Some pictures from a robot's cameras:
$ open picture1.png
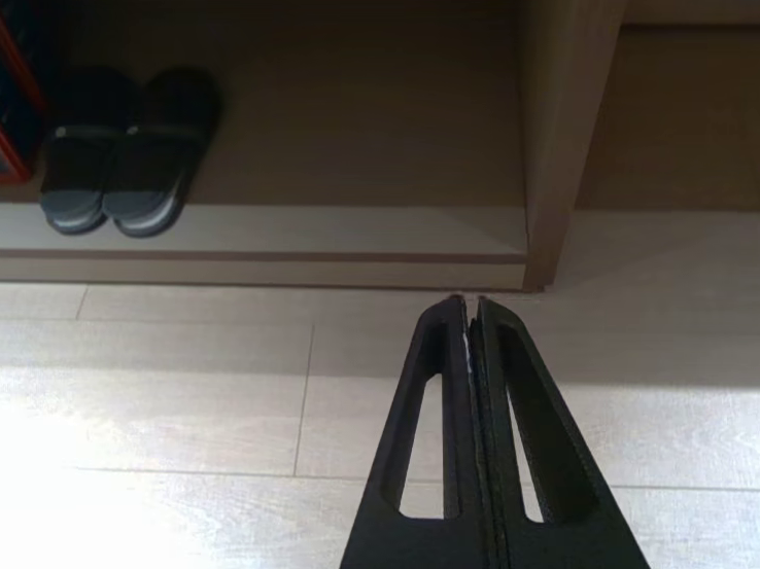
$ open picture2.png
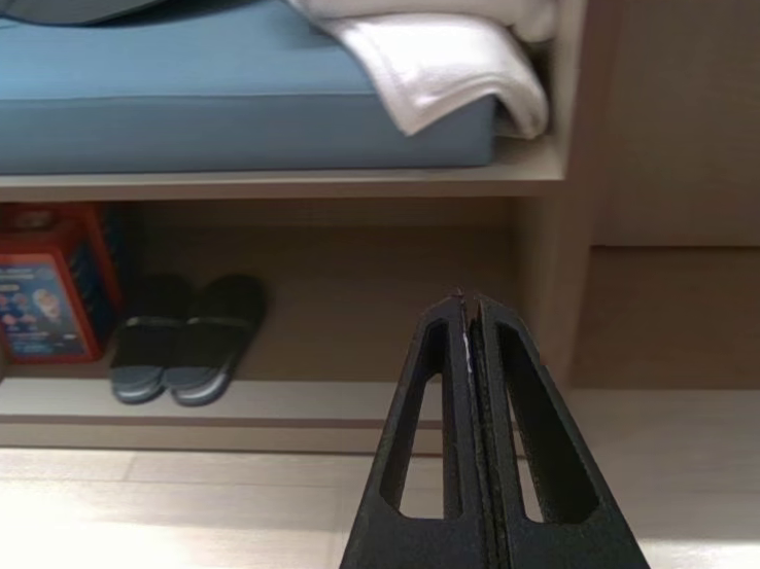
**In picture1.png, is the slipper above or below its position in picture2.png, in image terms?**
Above.

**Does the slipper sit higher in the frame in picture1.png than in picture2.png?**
Yes.

